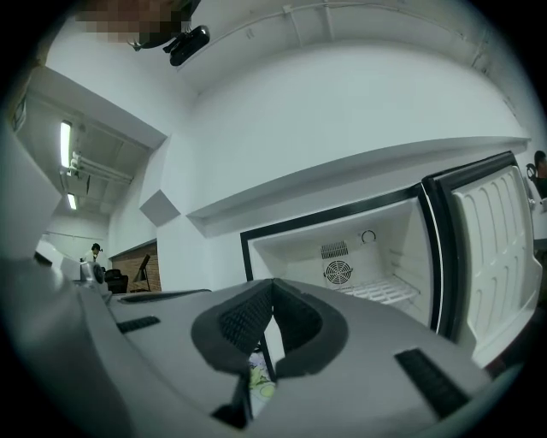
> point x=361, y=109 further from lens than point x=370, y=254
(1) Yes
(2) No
(1)
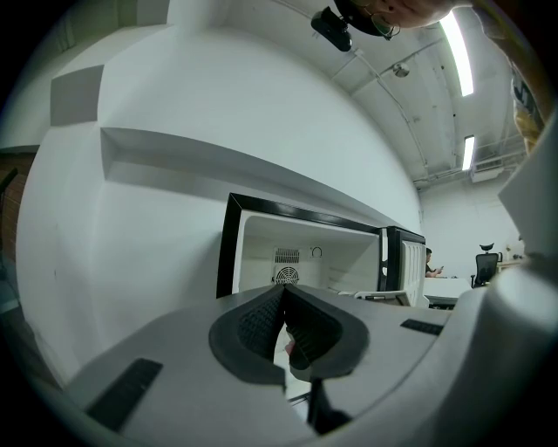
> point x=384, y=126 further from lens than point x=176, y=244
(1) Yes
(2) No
(1)
